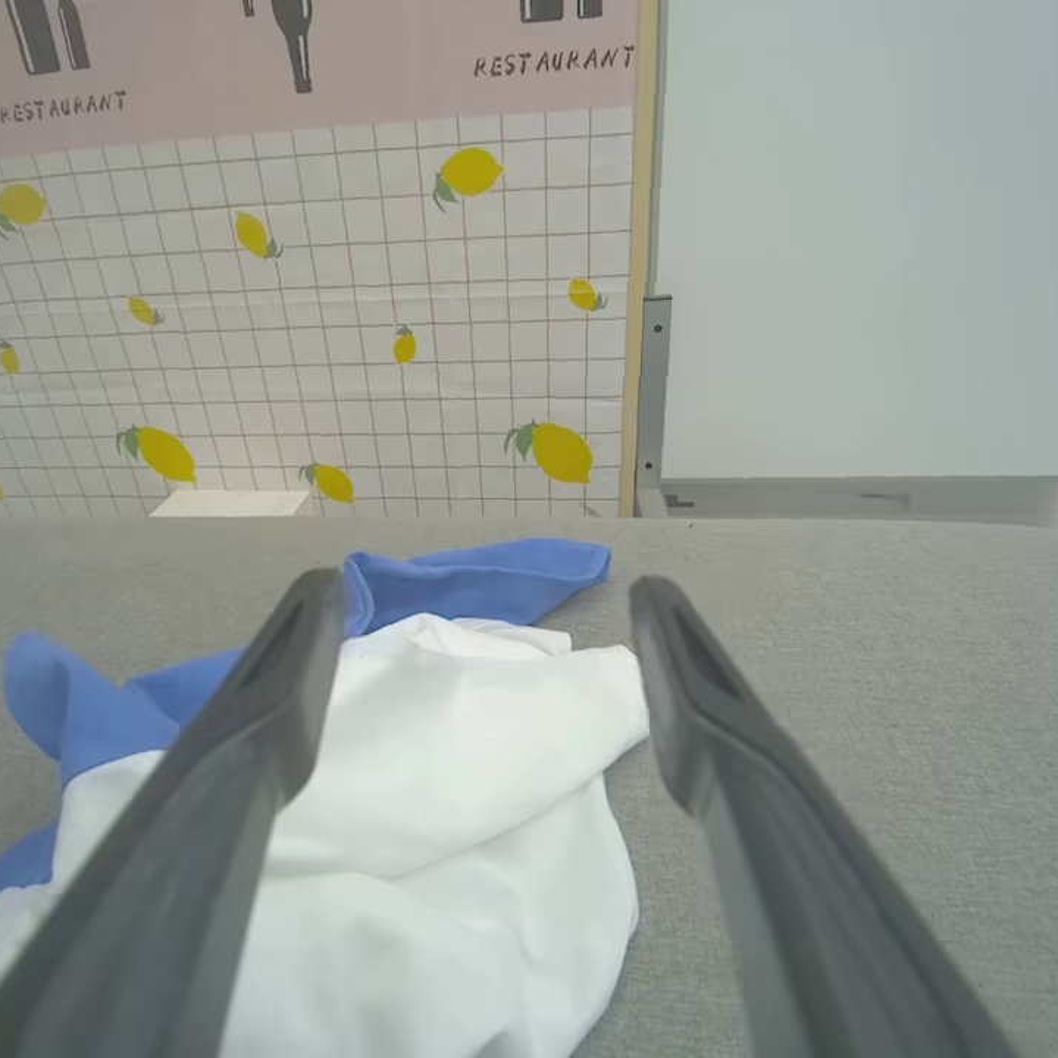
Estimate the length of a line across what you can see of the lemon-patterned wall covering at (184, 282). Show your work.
True span ≈ 47.2 cm
Opposite edges: (184, 139), (185, 486)
Span in the image = sqrt((185 - 184)^2 + (486 - 139)^2) = 347 px
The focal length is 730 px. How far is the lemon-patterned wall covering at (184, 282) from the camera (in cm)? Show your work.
Distance = focal length * true span / span in the image = 730 * 47.2 / 347 = 99.3 cm
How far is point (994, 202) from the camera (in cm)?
90.7
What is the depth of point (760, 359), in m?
1.046
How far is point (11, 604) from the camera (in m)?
0.441
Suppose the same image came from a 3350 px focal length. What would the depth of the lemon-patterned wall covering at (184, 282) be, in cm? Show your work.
Distance = focal length * true span / span in the image = 3350 * 47.2 / 347 = 455.7 cm
